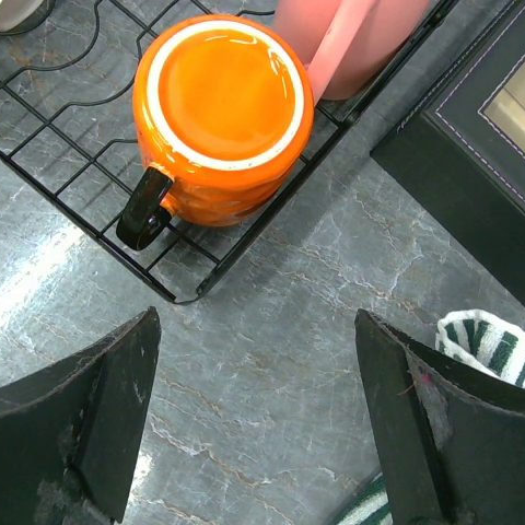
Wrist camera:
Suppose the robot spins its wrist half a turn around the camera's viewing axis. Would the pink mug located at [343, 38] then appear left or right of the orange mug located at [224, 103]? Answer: left
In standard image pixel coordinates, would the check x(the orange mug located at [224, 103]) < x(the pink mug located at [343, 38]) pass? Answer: yes
